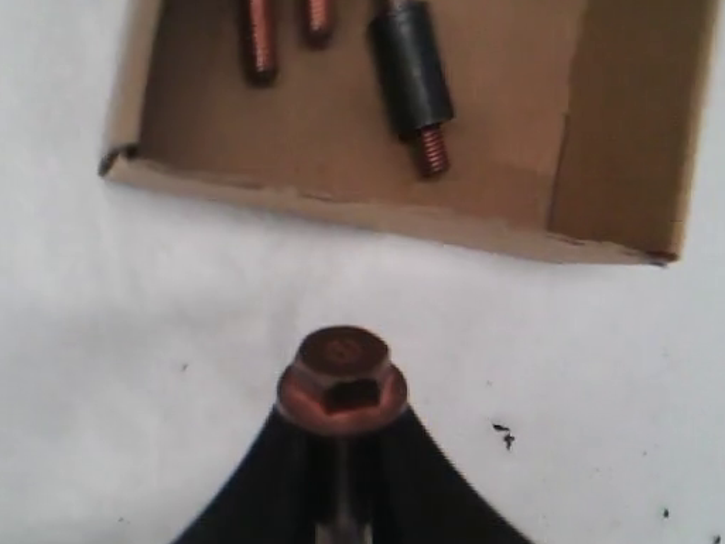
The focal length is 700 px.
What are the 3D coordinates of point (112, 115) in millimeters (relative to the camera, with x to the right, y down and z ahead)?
(-59, -37, 162)

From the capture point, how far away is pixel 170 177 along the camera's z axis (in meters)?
0.15

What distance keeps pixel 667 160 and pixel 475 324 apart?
7.1cm

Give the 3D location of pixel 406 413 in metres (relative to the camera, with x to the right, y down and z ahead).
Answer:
(0.007, 0.022, 0.109)

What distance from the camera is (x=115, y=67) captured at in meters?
0.17

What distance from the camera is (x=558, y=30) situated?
219 mm

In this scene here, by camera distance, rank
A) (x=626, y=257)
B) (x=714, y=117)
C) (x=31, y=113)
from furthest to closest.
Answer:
(x=714, y=117)
(x=626, y=257)
(x=31, y=113)

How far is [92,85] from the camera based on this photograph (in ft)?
0.54

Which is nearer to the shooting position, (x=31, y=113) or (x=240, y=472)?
(x=240, y=472)

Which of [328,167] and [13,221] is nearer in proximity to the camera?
[13,221]

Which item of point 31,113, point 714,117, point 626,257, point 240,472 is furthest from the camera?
point 714,117

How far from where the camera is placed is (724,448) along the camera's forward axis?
0.27 m

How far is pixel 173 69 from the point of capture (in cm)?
17.1

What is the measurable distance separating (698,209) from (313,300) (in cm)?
14.9

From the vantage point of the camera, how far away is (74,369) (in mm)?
169

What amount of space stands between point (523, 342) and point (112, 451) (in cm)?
12.8

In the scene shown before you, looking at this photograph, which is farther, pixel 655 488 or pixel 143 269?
pixel 655 488

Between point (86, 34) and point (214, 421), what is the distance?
10.2cm

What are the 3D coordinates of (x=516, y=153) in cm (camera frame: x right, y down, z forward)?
(4.7, -3.7, 21.7)

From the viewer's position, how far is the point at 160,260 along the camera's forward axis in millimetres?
176

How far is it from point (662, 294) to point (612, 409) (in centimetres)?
4.4

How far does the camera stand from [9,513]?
0.17 meters

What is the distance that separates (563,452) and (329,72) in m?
0.15
